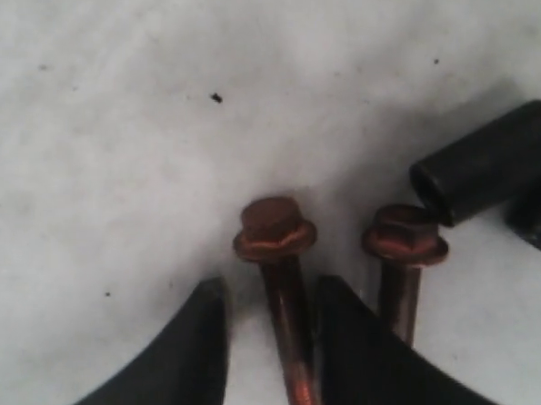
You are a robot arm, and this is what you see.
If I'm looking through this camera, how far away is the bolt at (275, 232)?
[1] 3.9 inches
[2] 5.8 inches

[1]

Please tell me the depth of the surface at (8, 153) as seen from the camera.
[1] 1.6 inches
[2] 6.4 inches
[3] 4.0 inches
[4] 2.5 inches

[3]

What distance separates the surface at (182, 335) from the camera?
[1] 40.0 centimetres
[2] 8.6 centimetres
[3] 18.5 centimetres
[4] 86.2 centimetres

[2]

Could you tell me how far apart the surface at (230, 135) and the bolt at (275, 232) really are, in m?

0.026 metres

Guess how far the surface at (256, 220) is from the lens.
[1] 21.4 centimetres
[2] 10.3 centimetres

[2]

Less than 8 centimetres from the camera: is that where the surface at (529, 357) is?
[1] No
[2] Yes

[1]

